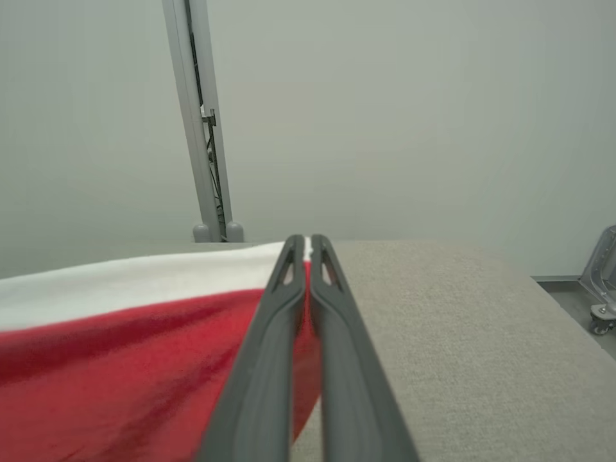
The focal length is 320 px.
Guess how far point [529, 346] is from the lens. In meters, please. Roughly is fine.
Approx. 0.29 meters.
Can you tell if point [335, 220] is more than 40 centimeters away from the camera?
Yes.
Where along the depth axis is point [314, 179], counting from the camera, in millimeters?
Approx. 696 millimeters.
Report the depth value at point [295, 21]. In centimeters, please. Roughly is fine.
Approx. 55 centimeters.
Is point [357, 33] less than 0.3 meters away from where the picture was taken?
No.
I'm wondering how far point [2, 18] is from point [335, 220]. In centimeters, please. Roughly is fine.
Approx. 74 centimeters.
